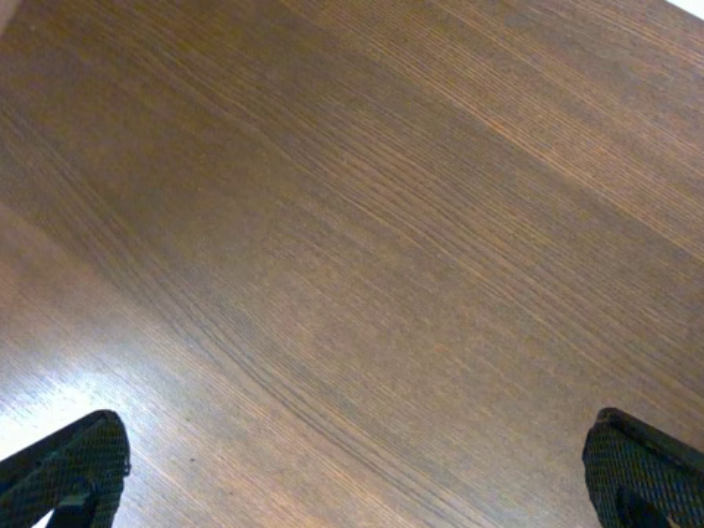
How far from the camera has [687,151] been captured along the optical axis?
1.112ft

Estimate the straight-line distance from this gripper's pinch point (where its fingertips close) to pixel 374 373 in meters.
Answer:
0.277

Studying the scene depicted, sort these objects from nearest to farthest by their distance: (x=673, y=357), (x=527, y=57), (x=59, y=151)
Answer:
(x=673, y=357) < (x=527, y=57) < (x=59, y=151)

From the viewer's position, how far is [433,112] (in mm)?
372

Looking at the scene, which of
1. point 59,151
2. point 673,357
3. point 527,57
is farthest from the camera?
point 59,151

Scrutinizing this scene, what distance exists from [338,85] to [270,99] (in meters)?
0.057

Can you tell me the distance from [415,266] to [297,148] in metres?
0.135

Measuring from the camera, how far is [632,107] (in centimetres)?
34.7

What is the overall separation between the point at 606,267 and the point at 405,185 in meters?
0.161

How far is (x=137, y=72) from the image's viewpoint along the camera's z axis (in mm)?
417

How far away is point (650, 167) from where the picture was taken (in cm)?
34.3

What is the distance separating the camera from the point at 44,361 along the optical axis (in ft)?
1.361

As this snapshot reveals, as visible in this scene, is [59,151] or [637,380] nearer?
[637,380]

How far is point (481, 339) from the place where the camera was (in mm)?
355

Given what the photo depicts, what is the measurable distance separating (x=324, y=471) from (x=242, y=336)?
124mm

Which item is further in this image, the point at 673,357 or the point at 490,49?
the point at 490,49

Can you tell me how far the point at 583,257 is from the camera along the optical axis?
34.7 cm

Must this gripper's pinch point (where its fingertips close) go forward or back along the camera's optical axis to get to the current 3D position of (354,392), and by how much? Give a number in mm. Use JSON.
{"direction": "forward", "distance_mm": 274}

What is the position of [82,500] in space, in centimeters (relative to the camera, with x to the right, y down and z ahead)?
(-4.6, 4.1, 8.2)

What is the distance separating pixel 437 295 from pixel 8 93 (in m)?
0.424

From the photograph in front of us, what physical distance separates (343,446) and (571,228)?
0.239 meters

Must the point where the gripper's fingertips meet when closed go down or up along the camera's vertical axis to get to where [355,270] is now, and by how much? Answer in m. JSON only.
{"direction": "up", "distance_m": 0.029}

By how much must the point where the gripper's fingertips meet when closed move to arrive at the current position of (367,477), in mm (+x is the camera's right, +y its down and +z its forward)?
(10, 129, 268)

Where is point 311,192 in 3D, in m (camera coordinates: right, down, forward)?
(-0.032, -0.057, 0.384)

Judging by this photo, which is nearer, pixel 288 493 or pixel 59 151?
pixel 288 493

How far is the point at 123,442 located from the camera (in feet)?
0.312

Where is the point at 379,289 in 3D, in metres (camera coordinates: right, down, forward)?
(0.021, 0.020, 0.370)
